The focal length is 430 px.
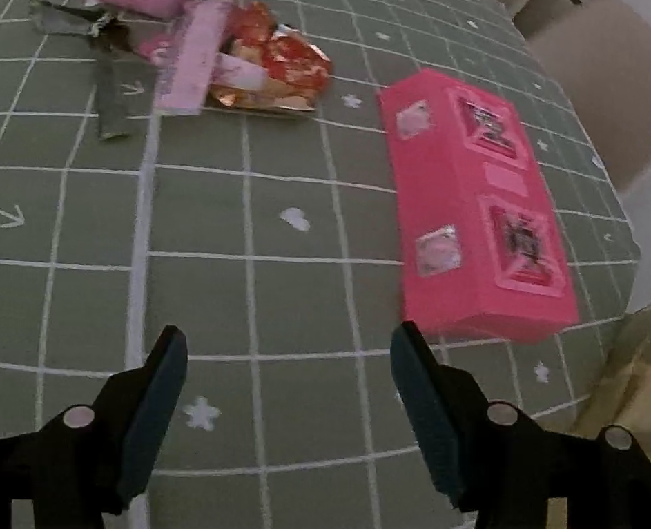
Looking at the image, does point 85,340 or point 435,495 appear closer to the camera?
point 85,340

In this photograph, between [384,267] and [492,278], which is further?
[384,267]

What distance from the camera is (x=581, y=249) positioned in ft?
0.977

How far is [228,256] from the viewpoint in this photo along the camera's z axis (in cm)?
19.4

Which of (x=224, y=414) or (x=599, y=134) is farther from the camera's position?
(x=599, y=134)

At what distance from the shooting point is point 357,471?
17.3 cm

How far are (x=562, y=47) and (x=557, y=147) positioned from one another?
2.005 ft

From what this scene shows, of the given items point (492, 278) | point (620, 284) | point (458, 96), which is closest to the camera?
point (492, 278)

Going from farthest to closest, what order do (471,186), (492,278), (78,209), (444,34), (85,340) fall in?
(444,34), (471,186), (492,278), (78,209), (85,340)

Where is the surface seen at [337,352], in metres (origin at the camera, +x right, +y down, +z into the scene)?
(0.006, 0.041, 0.193)

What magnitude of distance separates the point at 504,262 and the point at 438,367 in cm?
12.7

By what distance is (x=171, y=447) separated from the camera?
0.151 metres

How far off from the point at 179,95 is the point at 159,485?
0.178 metres

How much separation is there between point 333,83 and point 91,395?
24.1 centimetres

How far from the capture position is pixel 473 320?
0.646ft

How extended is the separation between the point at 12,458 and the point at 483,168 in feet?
0.811

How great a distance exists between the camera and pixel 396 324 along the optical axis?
210mm

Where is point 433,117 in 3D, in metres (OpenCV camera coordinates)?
(0.068, -0.089, 0.246)

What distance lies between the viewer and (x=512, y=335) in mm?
222

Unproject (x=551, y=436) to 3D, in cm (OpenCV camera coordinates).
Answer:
(5.0, 3.8, 7.7)

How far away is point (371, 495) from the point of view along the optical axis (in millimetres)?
170

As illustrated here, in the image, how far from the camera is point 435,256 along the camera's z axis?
0.699 ft

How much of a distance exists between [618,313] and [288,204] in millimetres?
278
